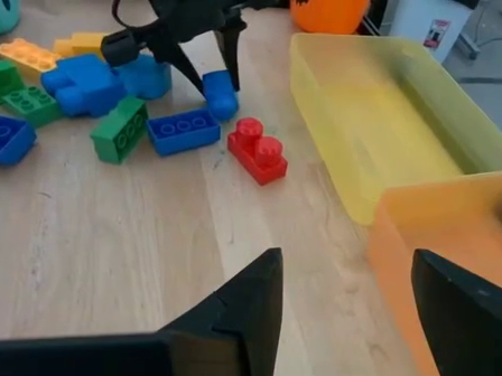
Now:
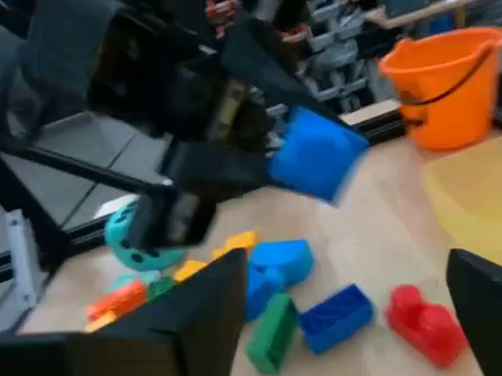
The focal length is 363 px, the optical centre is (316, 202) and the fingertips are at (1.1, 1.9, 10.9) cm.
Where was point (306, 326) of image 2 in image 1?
[155, 130]
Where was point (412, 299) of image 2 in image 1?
[254, 129]
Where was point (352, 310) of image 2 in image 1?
[200, 127]
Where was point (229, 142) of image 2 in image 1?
out of view
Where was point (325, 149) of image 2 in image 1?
out of view
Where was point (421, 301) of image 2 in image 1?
[261, 133]
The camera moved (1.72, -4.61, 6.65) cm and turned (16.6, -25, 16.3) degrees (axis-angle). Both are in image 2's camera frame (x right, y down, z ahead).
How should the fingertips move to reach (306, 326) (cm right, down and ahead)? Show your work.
In image 1: (155, 130)
Lens distortion: small
With the camera's turn undone = (155, 130) rotated by (-16.6, 25, -16.3) degrees = (324, 260)
Parallax in y = 260 - 326 = -66 px
Pixels from centre = 260 - 202 = 58 px
Depth = (focal length × move down - pixels from centre × move ahead) / parallax = (363 × (-4.61) - 58 × 6.65) / (-66) = (-1673.43 - 385.7) / (-66) = -2059.13 / (-66) = 31.2 cm
Right of the camera = (x - centre x) × depth / focal length = (306 - 316) × 31.2 / 363 = -0.9 cm
Down from the camera = (y - centre y) × depth / focal length = (326 - 202) × 31.2 / 363 = 10.7 cm
From the fingertips = (right, down, depth) - fingertips = (-0.9, 10.7, 31.2) - (1.1, 1.9, 10.9) = (-2.0, 8.8, 20.3) cm
Between the fingers? no
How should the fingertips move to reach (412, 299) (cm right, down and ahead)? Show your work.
In image 1: (254, 129)
Lens distortion: small
With the camera's turn undone = (254, 129) rotated by (-16.6, 25, -16.3) degrees = (411, 233)
Parallax in y = 233 - 299 = -66 px
Pixels from centre = 233 - 202 = 31 px
Depth = (focal length × move down - pixels from centre × move ahead) / parallax = (363 × (-4.61) - 31 × 6.65) / (-66) = (-1673.43 - 206.15) / (-66) = -1879.58 / (-66) = 28.5 cm
Right of the camera = (x - centre x) × depth / focal length = (412 - 316) × 28.5 / 363 = 7.5 cm
Down from the camera = (y - centre y) × depth / focal length = (299 - 202) × 28.5 / 363 = 7.6 cm
From the fingertips = (right, down, depth) - fingertips = (7.5, 7.6, 28.5) - (1.1, 1.9, 10.9) = (6.4, 5.7, 17.6) cm
Between the fingers? no
